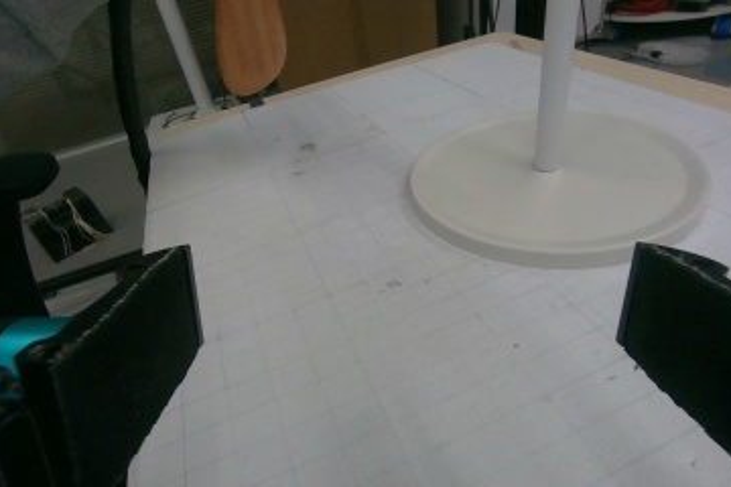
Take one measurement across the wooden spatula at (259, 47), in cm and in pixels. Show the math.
Actual span ≈ 5.4 cm
Opposite edges: (218, 47), (285, 47)
Span in pixels = 285 - 218 = 67 px
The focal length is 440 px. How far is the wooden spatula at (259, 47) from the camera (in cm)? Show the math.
Depth = focal length × actual span / span in pixels = 440 × 5.4 / 67 = 35.5 cm
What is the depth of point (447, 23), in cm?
245.1
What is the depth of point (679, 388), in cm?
7.4
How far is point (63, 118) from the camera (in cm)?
268.9
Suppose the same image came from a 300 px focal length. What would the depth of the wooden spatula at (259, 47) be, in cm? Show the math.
Depth = focal length × actual span / span in pixels = 300 × 5.4 / 67 = 24.2 cm
